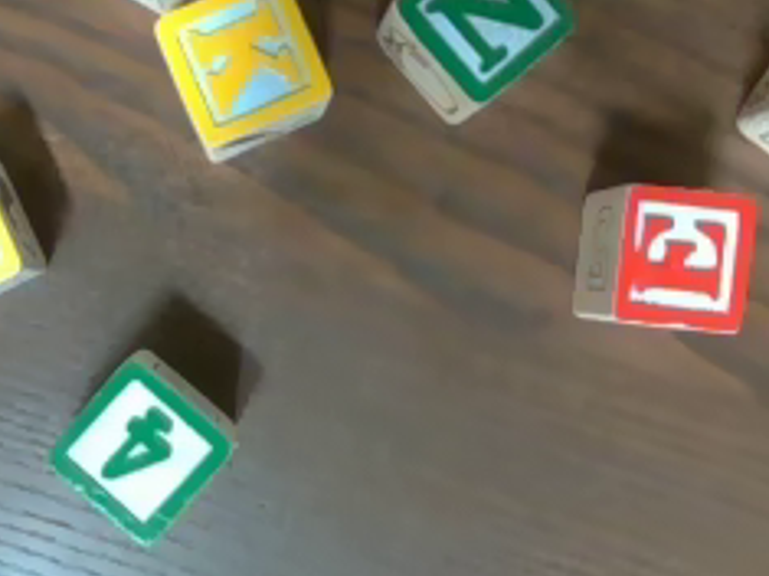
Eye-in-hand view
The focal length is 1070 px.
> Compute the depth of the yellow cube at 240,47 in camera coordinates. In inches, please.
9 in or so.
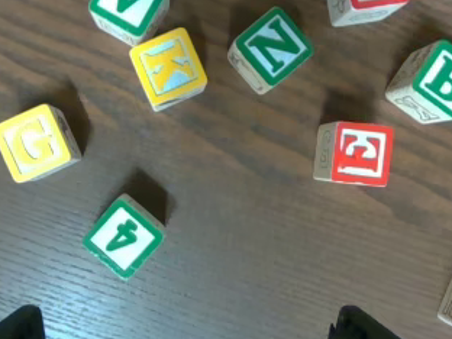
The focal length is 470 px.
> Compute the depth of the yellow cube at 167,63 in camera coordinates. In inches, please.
9 in or so.
